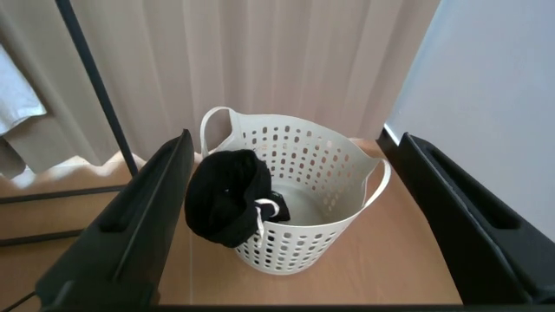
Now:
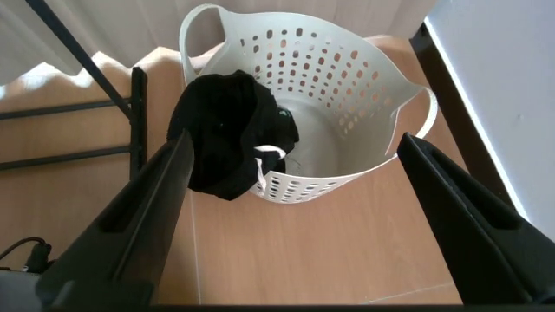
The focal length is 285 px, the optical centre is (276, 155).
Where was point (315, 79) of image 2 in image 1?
[301, 166]
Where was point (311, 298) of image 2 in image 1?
out of view
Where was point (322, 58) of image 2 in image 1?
[305, 148]
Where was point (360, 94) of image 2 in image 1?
[337, 174]
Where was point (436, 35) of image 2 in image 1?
[395, 136]
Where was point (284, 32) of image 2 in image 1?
[276, 129]
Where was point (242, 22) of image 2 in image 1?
[245, 120]
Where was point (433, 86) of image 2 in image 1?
[400, 174]
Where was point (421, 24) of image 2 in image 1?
[383, 129]
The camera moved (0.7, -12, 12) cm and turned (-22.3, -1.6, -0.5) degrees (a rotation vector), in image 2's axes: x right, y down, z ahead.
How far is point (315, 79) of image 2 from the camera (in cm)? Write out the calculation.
In image 1: (301, 166)
Lens distortion: small
Corrected for the turn = (301, 166) rotated by (22.3, 1.6, 0.5) degrees = (311, 51)
Disparity in y = 51 - 79 = -28 px
Pixels from centre = 51 - 155 = -104 px
Depth = (focal length * move down - pixels from centre * move ahead) / disparity = (285 * (-12) - (-104) * 12) / (-28) = (-3420 - (-1248)) / (-28) = -2172 / (-28) = 77.6 cm
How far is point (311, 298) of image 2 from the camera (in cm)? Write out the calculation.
In image 1: out of view, so can't triangulate
Estimated depth ≈ 68.4 cm
